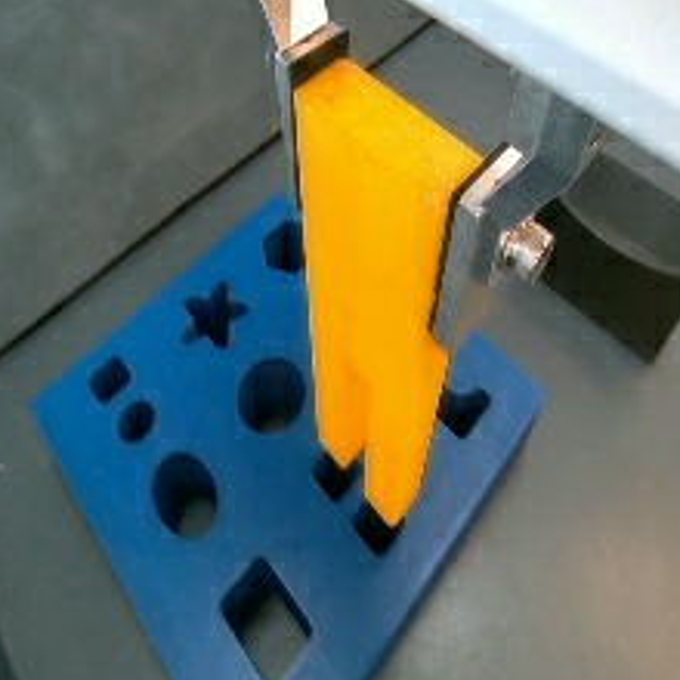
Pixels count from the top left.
**Question:** Which one is more distant from the lens: point (146, 415) or point (347, 406)?
A) point (347, 406)
B) point (146, 415)
**Answer:** B)

**Question:** Which is further into the scene, point (486, 196) or point (656, 23)?
A) point (486, 196)
B) point (656, 23)
**Answer:** A)

**Question:** Can you tell how far point (452, 474) is from the camera?
A) 61.7cm
B) 17.8cm
C) 27.0cm
D) 40.8cm
**Answer:** C)

**Question:** Depth-wise, point (363, 567) or point (75, 81): which comes first?
A) point (75, 81)
B) point (363, 567)
**Answer:** B)

